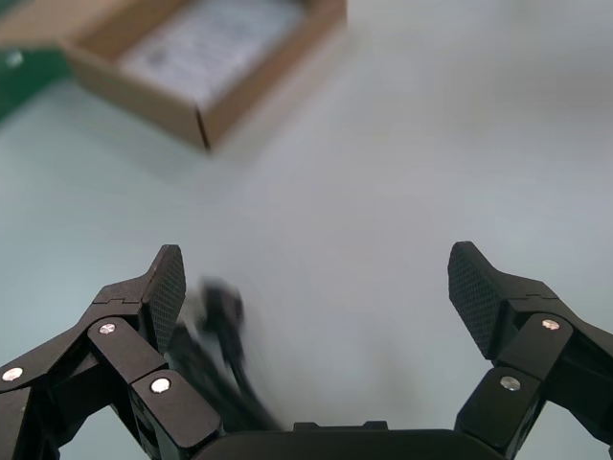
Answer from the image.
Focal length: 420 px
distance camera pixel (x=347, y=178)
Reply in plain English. 33.5 cm, roughly.
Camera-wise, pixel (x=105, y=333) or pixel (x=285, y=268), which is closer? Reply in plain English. Pixel (x=105, y=333) sits closer.
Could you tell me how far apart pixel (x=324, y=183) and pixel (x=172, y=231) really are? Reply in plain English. Just about 12.2 cm.
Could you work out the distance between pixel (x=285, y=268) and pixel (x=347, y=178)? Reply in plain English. Approximately 9.2 cm.
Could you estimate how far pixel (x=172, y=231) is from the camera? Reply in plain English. Roughly 30.4 cm.
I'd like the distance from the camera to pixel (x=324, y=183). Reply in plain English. That's 33.2 cm.
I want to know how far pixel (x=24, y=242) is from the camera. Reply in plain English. It's about 29.8 cm away.
